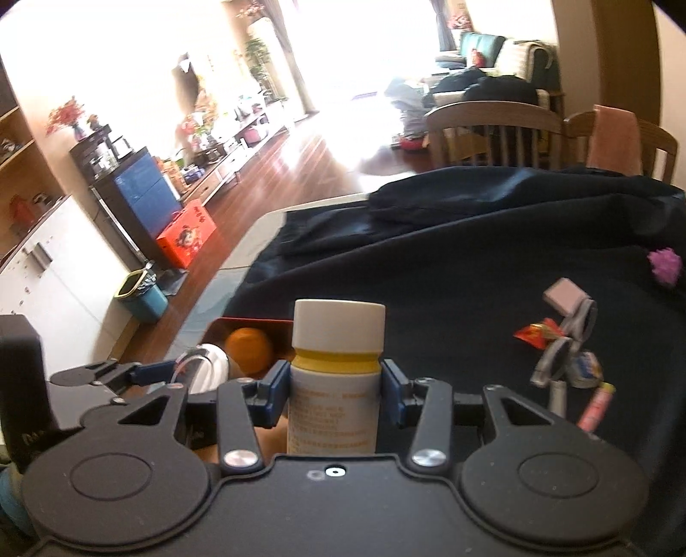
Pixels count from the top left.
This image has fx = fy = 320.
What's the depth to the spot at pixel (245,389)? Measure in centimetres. 9.6 cm
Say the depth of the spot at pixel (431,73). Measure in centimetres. 211.2 cm
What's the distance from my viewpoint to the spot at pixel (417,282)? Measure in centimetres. 38.6 cm
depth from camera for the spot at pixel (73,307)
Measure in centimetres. 139.2 cm
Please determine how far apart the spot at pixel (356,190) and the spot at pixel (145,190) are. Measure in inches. 60.7 in
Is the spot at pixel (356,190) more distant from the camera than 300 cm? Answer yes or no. no
